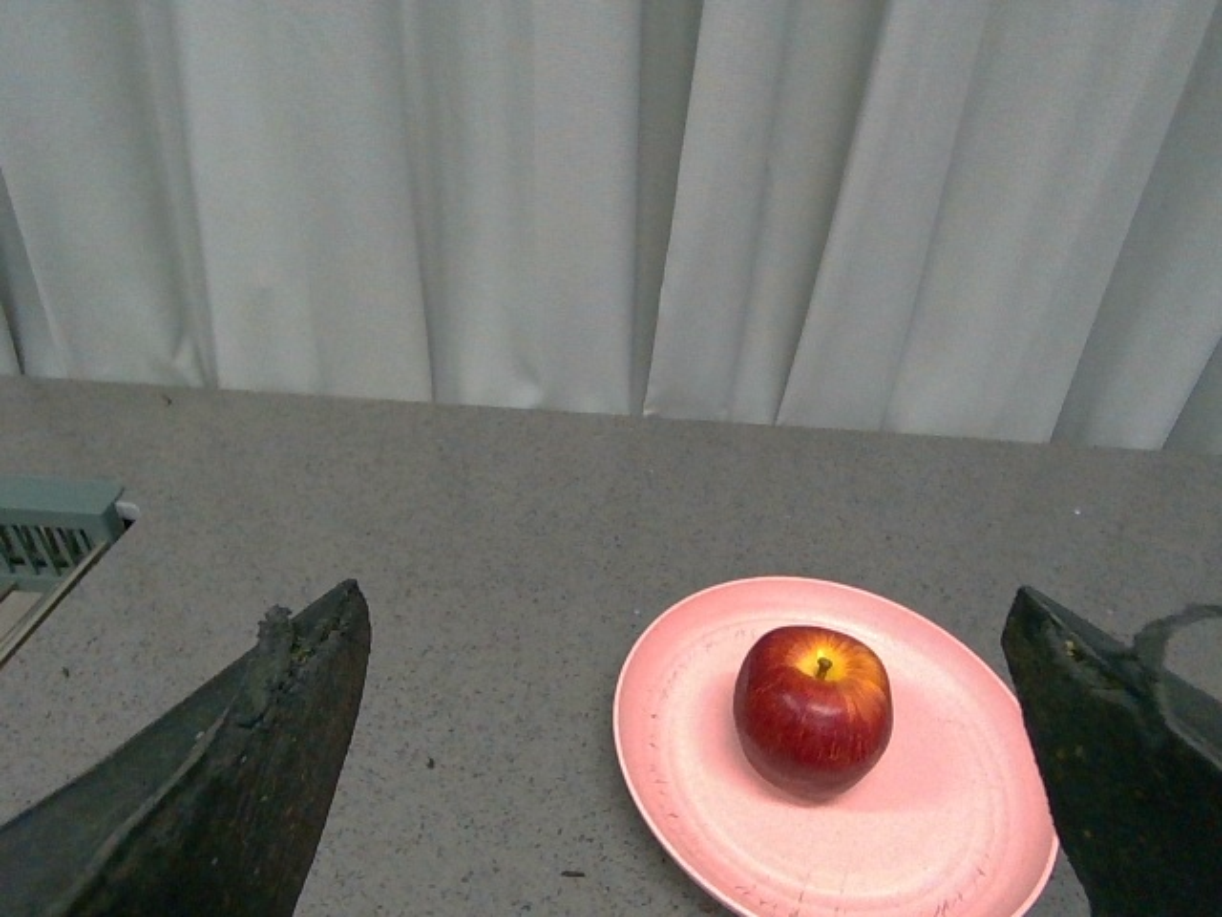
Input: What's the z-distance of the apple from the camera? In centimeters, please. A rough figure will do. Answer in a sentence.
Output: The range from the camera to the apple is 36 centimeters.
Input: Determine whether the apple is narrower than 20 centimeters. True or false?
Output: true
